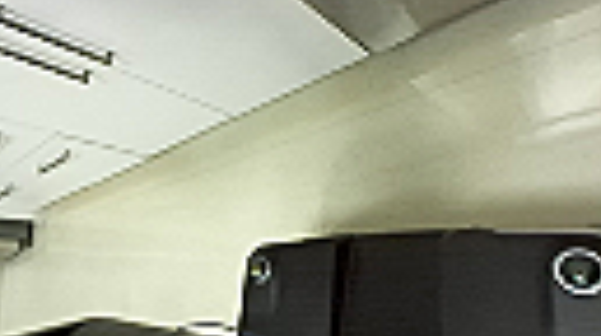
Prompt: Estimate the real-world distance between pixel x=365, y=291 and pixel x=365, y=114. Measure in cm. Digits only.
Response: 51.7

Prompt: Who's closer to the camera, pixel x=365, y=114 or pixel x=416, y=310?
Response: pixel x=416, y=310

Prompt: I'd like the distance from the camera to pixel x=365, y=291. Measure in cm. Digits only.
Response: 75.4

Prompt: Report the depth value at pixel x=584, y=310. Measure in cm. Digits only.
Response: 52.6

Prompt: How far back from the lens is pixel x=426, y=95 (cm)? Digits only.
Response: 102.7

